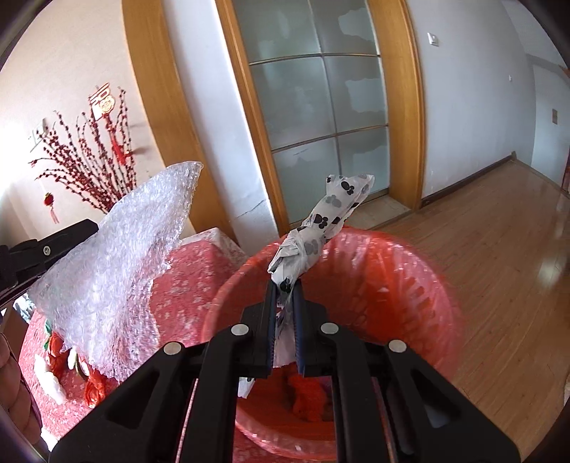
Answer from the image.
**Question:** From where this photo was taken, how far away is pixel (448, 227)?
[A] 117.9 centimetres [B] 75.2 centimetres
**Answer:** A

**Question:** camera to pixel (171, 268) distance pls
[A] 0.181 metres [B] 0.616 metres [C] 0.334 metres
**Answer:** C

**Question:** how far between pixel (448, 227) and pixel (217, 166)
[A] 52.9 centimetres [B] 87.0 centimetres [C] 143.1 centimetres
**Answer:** C

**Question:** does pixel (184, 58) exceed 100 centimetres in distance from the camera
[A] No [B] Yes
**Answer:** A

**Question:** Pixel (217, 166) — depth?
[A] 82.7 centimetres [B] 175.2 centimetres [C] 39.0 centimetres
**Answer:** A

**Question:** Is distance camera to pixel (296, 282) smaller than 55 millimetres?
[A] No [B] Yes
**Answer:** A

